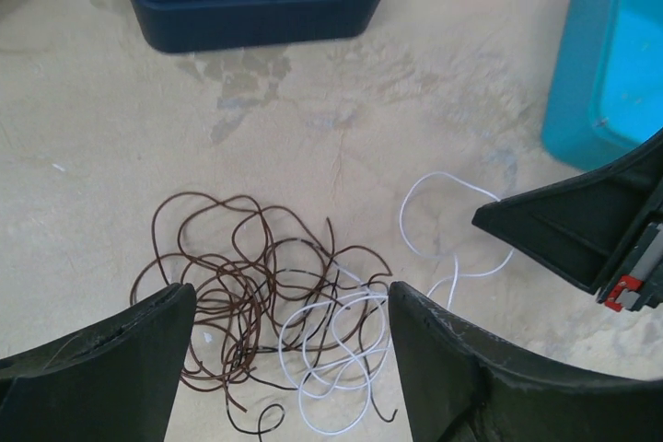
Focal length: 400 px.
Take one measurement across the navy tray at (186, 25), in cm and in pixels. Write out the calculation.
Actual span ≈ 17.1 cm
Edge pixels: (141, 26), (366, 26)
Apparent span = 366 - 141 = 225 px
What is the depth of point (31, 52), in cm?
28.2
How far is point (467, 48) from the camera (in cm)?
35.2
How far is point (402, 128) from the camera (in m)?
0.33
